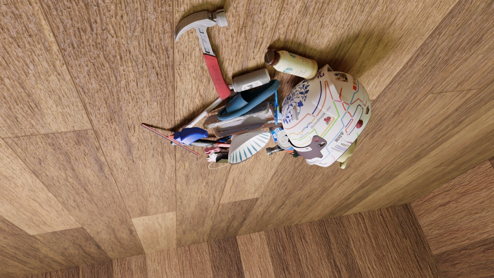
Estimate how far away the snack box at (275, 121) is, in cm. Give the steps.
Opposite edges: (271, 101), (277, 142)
True size parallel to the image plane ≈ 15.2 cm
Size in the image = sqrt((277 - 271)^2 + (142 - 101)^2) = 41 px
Focal length ≈ 350 px
Depth = focal length * true size / size in the image = 350 * 15.2 / 41 = 129.8 cm
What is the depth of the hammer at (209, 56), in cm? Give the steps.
Opposite edges: (217, 10), (222, 99)
True size parallel to the image plane ≈ 22.9 cm
Size in the image = sqrt((222 - 217)^2 + (99 - 10)^2) = 89 px
Depth = focal length * true size / size in the image = 350 * 22.9 / 89 = 90.1 cm
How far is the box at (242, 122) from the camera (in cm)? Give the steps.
Opposite edges: (203, 127), (274, 109)
True size parallel to the image plane ≈ 23.3 cm
Size in the image = sqrt((274 - 203)^2 + (127 - 109)^2) = 73 px
Depth = focal length * true size / size in the image = 350 * 23.3 / 73 = 111.7 cm
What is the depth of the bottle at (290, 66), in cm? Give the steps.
Opposite edges: (264, 56), (317, 70)
True size parallel to the image plane ≈ 15.1 cm
Size in the image = sqrt((317 - 264)^2 + (70 - 56)^2) = 55 px
Depth = focal length * true size / size in the image = 350 * 15.1 / 55 = 96.1 cm
